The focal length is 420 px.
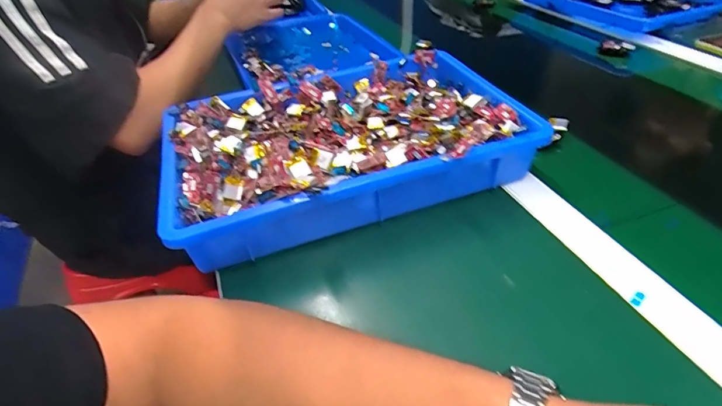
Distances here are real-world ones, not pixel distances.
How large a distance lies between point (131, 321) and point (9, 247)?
1256mm

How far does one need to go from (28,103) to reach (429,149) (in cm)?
51.6

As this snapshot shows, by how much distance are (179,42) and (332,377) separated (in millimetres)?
538

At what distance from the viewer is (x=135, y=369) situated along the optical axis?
243 mm

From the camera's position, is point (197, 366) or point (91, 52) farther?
point (91, 52)

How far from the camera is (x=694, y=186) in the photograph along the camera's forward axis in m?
1.075

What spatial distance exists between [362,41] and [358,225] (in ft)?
1.626

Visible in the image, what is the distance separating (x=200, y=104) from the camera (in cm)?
47.5

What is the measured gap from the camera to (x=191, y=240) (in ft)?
1.104

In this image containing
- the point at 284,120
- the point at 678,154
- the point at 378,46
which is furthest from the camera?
the point at 678,154

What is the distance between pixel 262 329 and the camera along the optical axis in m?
0.248

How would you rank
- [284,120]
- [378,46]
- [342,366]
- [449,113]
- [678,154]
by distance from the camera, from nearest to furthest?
[342,366] → [449,113] → [284,120] → [378,46] → [678,154]

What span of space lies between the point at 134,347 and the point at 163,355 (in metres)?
0.017

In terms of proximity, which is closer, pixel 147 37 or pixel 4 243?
pixel 147 37

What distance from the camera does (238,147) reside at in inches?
16.35

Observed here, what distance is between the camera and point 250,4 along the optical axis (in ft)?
1.923

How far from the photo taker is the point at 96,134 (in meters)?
0.565

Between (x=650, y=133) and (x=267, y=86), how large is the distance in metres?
1.043

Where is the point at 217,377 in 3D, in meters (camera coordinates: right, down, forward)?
(-0.080, 0.098, 0.236)

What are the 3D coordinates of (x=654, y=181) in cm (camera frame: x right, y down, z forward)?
(79.0, -5.9, 113.3)

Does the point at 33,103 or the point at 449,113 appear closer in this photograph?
the point at 449,113

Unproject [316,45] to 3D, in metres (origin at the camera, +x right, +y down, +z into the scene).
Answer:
(-0.083, -0.298, 0.793)

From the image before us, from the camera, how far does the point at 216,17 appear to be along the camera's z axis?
0.617 meters
